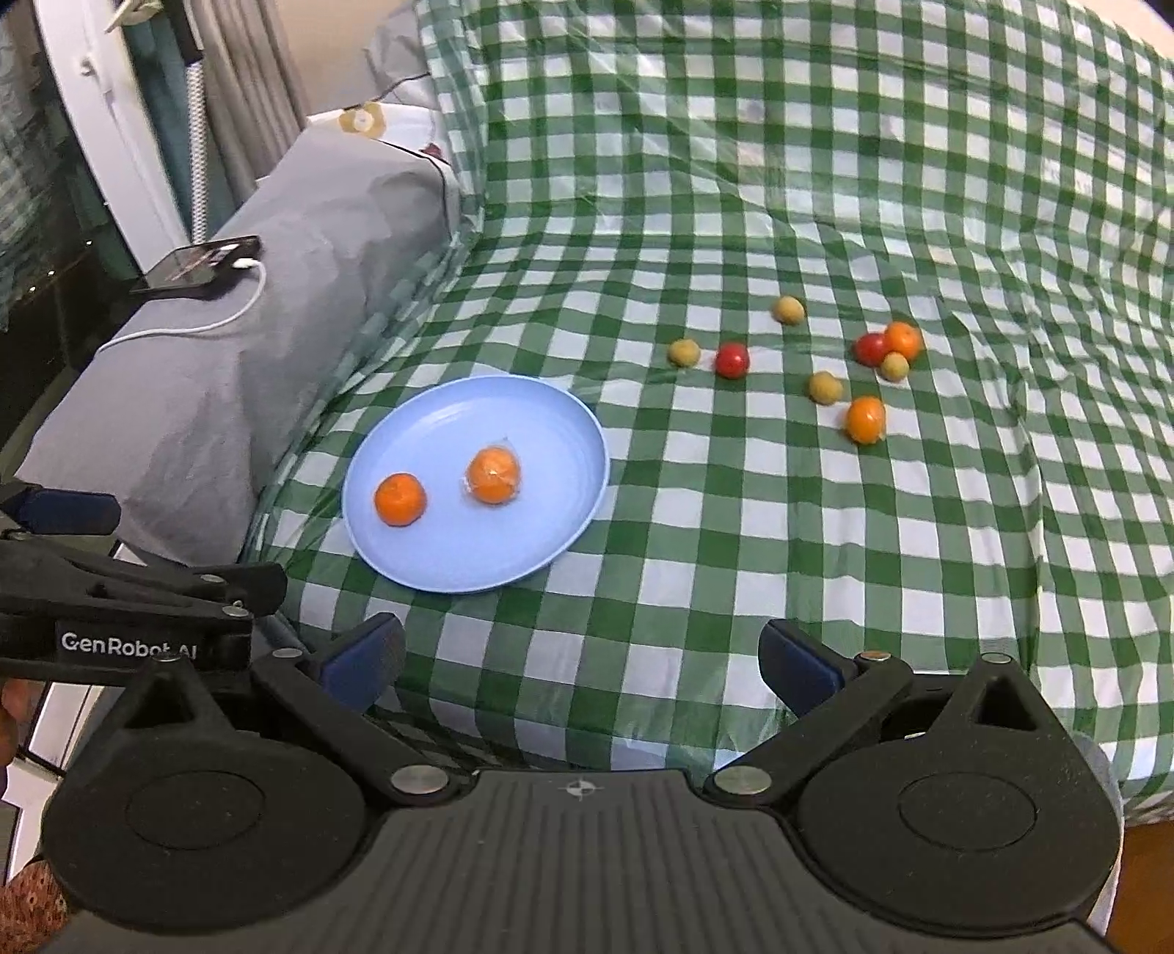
**Before I do anything, I need to know how wide the blue plate near 467,544 is.**
0.196 m

**Farther one, the tomato near 731,362 or the blue plate near 467,544?**
The tomato

**Estimate depth: the small orange near 401,498.**
0.372 m

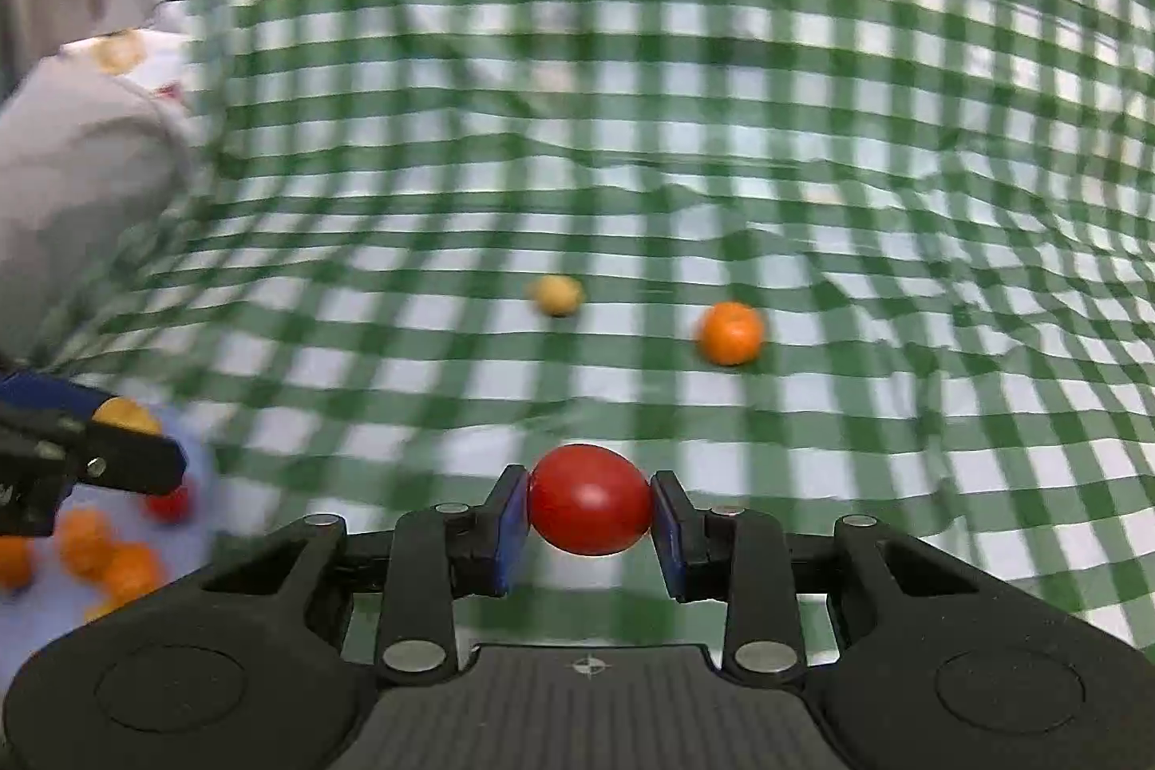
**Before I do anything, I need to know how wide the orange near 731,329 is.**
0.039 m

**Farther one, the cloth near 877,80 or the orange near 731,329?**
The cloth

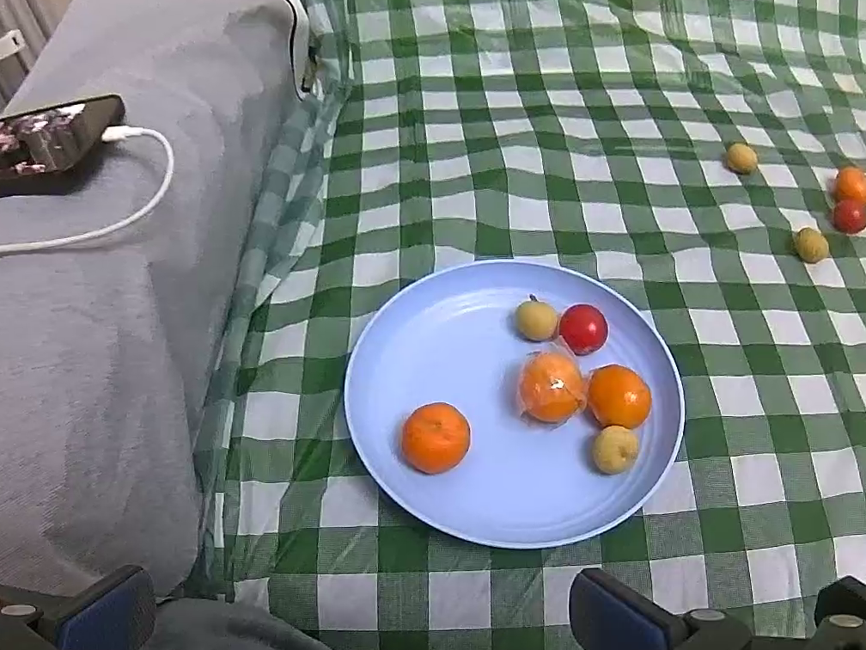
**Before I do anything, I need to know how wide the light blue plate near 529,487 is.**
0.197 m

**Farther one, the green checked cloth near 553,32 or the light blue plate near 529,487?**
The green checked cloth

